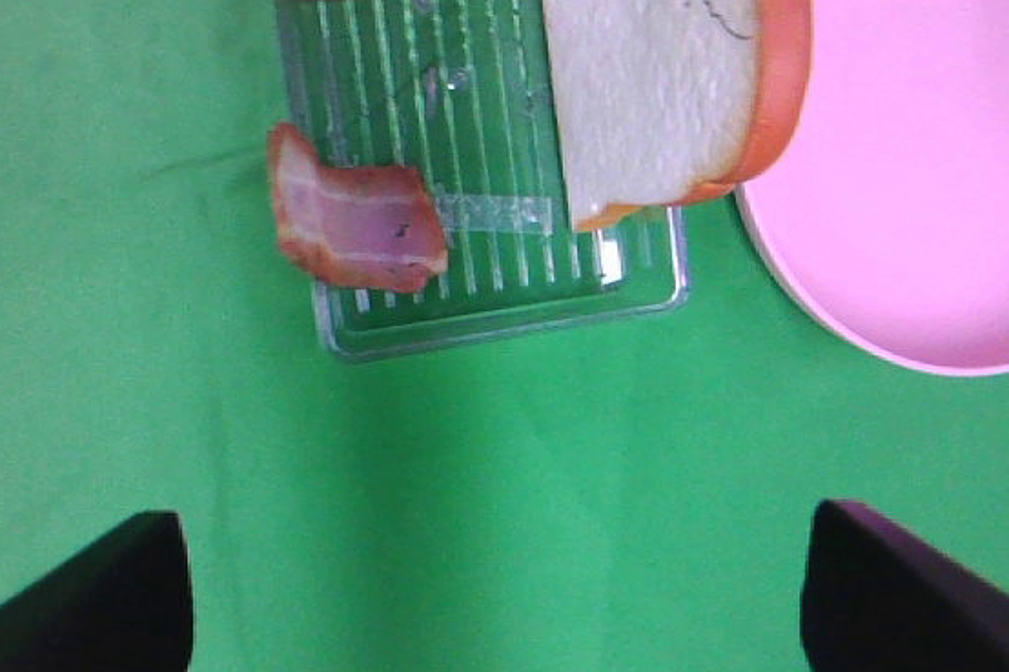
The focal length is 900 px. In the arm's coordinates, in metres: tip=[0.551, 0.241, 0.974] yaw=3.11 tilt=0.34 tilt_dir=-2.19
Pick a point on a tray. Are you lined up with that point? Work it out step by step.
Tray: at (423, 71)
Where the gripper would land: (366, 362)
Gap right in the image ≈ 0.022 m
Gap up in the image ≈ 0.115 m
Image right, in the arm's axes = (cos(yaw), sin(yaw)) = (cos(3.11), sin(3.11)) = (-1.000, 0.032)
Image up, in the arm's axes = (-sin(yaw), cos(yaw)) = (-0.032, -1.000)
Move = gap right × image right + gap up × image up = 0.022 × (-1.000, 0.032) + 0.115 × (-0.032, -1.000) = (-0.026, -0.114) m
Goal = tip + move = (0.551, 0.241) + (-0.026, -0.114) = (0.525, 0.127) m
Length of the move = √((-0.026)² + (-0.114)²) = 0.117 m
Lined up (within 0.02 m)? 0.117 ≥ 0.02, so no
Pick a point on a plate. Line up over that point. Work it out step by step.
Plate: at (913, 217)
Where the gripper would land: (366, 362)
Gap right in the image ≈ 0.234 m
Gap up in the image ≈ 0.063 m
Image right, in the arm's axes = (cos(yaw), sin(yaw)) = (cos(3.11), sin(3.11)) = (-1.000, 0.032)
Image up, in the arm's axes = (-sin(yaw), cos(yaw)) = (-0.032, -1.000)
Move = gap right × image right + gap up × image up = 0.234 × (-1.000, 0.032) + 0.063 × (-0.032, -1.000) = (-0.236, -0.056) m
Goal = tip + move = (0.551, 0.241) + (-0.236, -0.056) = (0.315, 0.185) m
Length of the move = √((-0.236)² + (-0.056)²) = 0.243 m
Lined up before moving (within 0.02 m)? 0.243 ≥ 0.02, so no
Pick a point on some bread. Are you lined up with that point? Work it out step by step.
Bread: at (678, 35)
Where the gripper would land: (366, 362)
Gap right in the image ≈ 0.086 m
Gap up in the image ≈ 0.110 m
Image right, in the arm's axes = (cos(yaw), sin(yaw)) = (cos(3.11), sin(3.11)) = (-1.000, 0.032)
Image up, in the arm's axes = (-sin(yaw), cos(yaw)) = (-0.032, -1.000)
Move = gap right × image right + gap up × image up = 0.086 × (-1.000, 0.032) + 0.110 × (-0.032, -1.000) = (-0.090, -0.107) m
Goal = tip + move = (0.551, 0.241) + (-0.090, -0.107) = (0.461, 0.134) m
Length of the move = √((-0.090)² + (-0.107)²) = 0.140 m
Lined up (within 0.02 m)? 0.140 ≥ 0.02, so no
